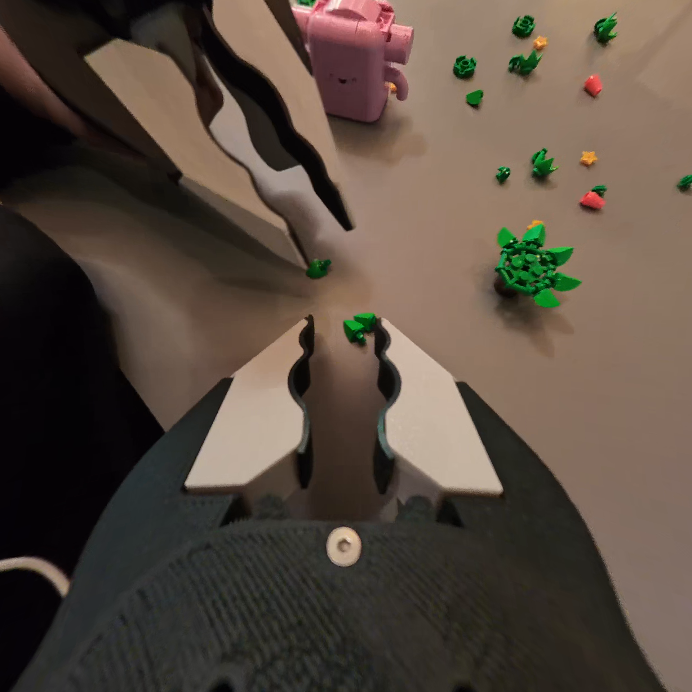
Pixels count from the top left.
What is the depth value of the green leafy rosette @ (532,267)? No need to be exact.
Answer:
approx. 0.15 metres
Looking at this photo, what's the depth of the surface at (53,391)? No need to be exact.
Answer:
approx. 0.13 metres
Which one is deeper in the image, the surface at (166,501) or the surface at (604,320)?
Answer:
the surface at (604,320)
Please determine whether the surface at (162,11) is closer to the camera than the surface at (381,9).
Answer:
yep
